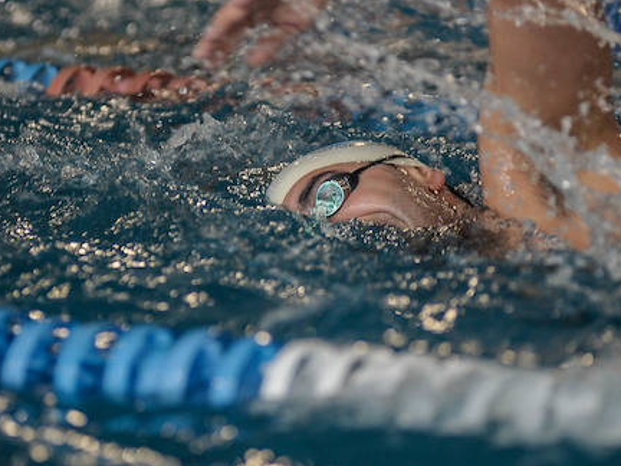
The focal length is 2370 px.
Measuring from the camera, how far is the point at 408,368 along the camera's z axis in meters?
3.42

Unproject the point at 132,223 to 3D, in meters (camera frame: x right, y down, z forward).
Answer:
(-0.35, -0.02, 4.74)

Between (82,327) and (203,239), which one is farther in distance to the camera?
(203,239)

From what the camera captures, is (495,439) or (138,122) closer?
(495,439)

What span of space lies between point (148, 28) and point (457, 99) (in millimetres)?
1802

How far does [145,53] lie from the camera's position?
20.9 feet

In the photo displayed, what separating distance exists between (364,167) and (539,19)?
733 millimetres

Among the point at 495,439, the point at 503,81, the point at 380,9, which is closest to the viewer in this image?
the point at 495,439

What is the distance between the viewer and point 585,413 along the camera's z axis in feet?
10.7

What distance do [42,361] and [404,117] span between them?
2.24 m

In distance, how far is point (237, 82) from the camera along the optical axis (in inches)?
210

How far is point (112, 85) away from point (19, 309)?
1755mm

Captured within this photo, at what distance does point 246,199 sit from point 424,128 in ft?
3.16

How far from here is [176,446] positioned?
3441 millimetres

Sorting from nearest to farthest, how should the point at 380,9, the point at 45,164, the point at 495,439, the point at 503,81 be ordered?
the point at 495,439 → the point at 503,81 → the point at 45,164 → the point at 380,9

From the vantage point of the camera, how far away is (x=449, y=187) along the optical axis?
4621 mm

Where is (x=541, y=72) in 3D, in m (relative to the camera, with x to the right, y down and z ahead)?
(0.39, -0.27, 3.95)

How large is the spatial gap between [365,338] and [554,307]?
33 centimetres

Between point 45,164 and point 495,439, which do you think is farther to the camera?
point 45,164

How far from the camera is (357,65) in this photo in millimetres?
5682

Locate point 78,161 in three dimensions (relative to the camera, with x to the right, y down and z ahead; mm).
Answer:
(-513, -157, 5243)

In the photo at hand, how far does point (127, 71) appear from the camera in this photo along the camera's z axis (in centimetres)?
589

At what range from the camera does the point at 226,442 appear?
11.3ft
